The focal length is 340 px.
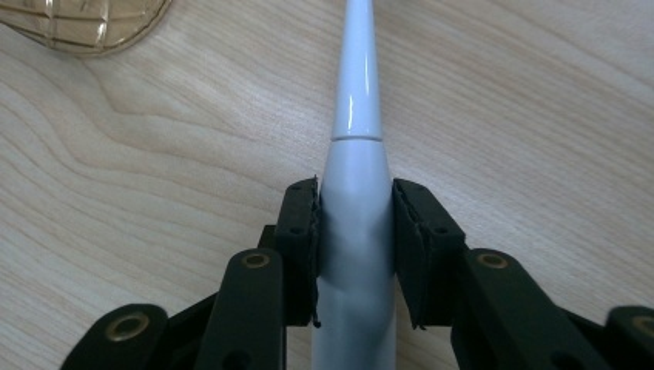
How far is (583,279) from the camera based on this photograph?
0.370ft

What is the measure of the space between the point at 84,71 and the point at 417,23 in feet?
0.439

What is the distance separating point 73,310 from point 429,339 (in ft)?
0.435

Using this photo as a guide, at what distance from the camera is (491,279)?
2.51 inches

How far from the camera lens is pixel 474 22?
12.3cm

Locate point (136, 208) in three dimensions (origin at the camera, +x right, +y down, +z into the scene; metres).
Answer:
(-0.073, 0.009, 0.128)

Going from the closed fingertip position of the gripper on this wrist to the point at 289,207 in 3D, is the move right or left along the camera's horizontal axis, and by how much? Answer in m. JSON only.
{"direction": "left", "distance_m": 0.018}

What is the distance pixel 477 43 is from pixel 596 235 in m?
0.079

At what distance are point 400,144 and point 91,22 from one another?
11.8cm

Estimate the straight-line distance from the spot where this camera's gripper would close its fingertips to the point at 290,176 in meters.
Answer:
0.028

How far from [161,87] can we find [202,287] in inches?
3.13

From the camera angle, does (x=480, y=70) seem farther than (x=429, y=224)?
Yes

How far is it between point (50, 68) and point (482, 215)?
0.179 meters

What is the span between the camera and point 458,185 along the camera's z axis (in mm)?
119

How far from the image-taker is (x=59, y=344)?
0.412 feet

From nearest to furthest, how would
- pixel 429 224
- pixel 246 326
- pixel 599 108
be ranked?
pixel 246 326, pixel 429 224, pixel 599 108

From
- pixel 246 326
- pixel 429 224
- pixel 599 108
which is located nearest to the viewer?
pixel 246 326

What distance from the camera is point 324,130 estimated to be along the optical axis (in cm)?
12.5

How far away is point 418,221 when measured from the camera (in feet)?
0.263

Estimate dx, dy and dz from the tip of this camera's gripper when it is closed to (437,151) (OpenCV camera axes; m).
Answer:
(0.031, -0.020, 0.008)

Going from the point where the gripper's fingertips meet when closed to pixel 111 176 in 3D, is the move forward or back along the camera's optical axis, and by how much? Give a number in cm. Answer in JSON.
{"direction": "forward", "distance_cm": 1.8}

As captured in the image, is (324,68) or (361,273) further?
(324,68)

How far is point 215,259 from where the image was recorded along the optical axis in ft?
0.408

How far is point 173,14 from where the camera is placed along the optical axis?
0.438ft

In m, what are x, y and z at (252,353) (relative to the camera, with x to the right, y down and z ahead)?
(-0.011, 0.024, 0.048)

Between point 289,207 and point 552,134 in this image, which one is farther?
point 552,134

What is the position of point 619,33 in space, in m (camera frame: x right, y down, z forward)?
(0.104, -0.054, 0.118)
